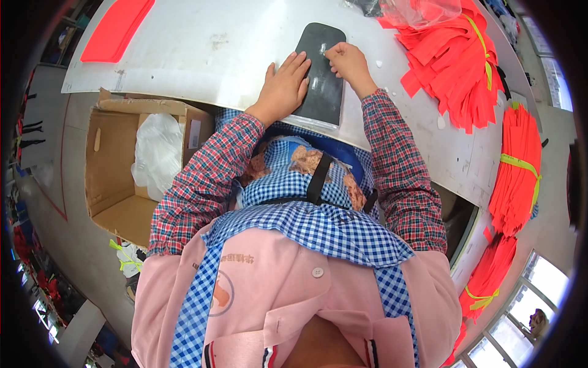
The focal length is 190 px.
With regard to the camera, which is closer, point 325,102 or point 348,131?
point 325,102

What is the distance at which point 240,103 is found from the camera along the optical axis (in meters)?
0.385

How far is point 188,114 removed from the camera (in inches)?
11.80

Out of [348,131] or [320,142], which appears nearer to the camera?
[348,131]

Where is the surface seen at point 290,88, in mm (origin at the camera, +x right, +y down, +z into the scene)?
(-7, -185, 322)

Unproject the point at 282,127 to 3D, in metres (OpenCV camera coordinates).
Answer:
(-0.035, -0.169, 0.524)

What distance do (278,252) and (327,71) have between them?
14.54 inches

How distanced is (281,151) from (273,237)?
313mm

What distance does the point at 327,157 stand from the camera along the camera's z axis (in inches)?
16.18

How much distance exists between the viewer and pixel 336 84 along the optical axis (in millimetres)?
360

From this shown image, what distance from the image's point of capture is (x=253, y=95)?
1.262 feet

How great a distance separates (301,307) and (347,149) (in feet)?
1.401

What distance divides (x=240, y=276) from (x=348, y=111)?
0.407 meters

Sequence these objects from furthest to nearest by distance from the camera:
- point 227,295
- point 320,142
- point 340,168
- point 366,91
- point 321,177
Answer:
point 320,142, point 340,168, point 321,177, point 366,91, point 227,295

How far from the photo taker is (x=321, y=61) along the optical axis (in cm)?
34.3

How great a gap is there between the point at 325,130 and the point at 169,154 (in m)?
0.525

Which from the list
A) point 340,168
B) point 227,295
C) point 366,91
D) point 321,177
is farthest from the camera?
point 340,168

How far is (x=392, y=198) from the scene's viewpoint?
0.297m

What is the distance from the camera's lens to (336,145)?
0.491 meters

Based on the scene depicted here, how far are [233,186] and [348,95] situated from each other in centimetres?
33.1

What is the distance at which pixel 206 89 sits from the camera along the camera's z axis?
36.6 cm

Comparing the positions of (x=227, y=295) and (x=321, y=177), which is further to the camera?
(x=321, y=177)

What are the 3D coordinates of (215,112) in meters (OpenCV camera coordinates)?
(-0.214, -0.200, 0.448)
